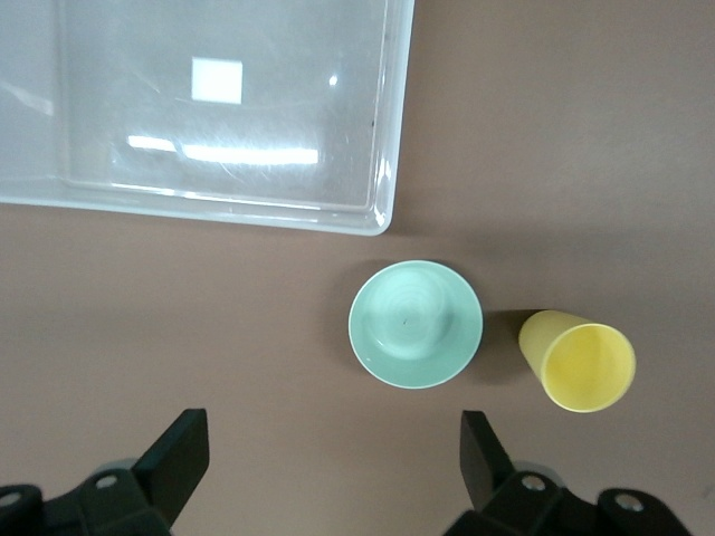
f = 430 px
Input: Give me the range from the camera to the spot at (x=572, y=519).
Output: 9.8 centimeters.
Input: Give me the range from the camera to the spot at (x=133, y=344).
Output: 43.6 centimeters.
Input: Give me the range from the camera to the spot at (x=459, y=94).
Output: 39.2 centimeters.
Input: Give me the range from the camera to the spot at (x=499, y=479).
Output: 11.3 centimeters.
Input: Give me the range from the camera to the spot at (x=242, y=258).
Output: 42.0 centimeters.
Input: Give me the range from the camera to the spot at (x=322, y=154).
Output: 40.2 centimeters.
